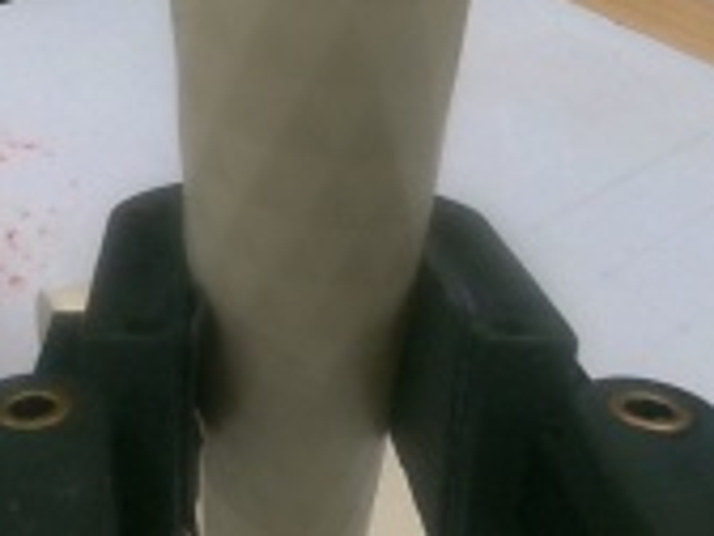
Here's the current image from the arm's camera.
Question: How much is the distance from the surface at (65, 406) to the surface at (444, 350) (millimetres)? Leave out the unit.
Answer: 33

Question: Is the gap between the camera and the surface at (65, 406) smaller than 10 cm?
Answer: Yes.

